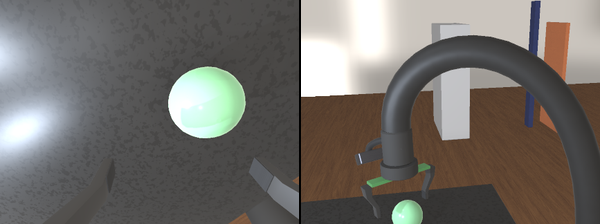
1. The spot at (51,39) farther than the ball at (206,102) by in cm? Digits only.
3.8
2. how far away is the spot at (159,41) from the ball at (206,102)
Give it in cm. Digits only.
8.2
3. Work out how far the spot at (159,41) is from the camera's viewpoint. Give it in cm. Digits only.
13.8
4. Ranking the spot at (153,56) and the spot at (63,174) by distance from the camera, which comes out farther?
spot at (63,174)
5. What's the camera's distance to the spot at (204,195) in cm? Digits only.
24.9
